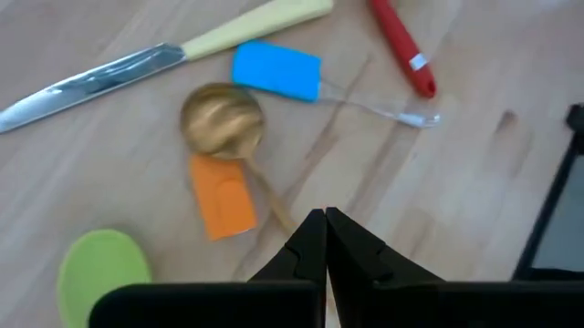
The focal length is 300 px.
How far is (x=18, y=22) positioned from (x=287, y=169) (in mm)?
173

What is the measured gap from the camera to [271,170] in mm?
203

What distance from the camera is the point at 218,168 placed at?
0.188 m

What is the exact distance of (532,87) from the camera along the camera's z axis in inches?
11.29

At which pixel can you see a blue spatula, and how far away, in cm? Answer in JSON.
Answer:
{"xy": [276, 71], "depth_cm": 19.8}

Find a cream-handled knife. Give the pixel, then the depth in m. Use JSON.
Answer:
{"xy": [138, 66], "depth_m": 0.176}

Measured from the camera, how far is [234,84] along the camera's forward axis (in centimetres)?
19.5

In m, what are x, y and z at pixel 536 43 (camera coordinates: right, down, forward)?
(0.239, -0.123, 0.289)

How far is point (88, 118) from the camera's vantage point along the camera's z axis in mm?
170

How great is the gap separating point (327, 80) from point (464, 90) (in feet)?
0.439

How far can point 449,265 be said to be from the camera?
0.250 metres

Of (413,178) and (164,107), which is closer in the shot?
(164,107)

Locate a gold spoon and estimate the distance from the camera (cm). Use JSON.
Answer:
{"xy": [221, 119], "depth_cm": 18.9}

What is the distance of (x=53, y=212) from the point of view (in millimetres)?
163

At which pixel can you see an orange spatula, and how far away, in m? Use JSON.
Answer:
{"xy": [224, 195], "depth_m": 0.188}

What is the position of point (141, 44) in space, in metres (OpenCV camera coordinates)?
(-0.093, -0.075, 0.179)

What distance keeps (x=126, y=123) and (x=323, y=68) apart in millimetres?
137

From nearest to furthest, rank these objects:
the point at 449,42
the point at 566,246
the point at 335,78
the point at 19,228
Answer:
the point at 19,228 < the point at 335,78 < the point at 449,42 < the point at 566,246

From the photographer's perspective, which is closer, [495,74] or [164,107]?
[164,107]

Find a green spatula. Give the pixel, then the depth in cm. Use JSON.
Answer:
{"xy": [103, 268], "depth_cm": 16.1}

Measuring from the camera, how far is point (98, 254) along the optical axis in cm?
16.0

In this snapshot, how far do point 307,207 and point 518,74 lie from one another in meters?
0.248
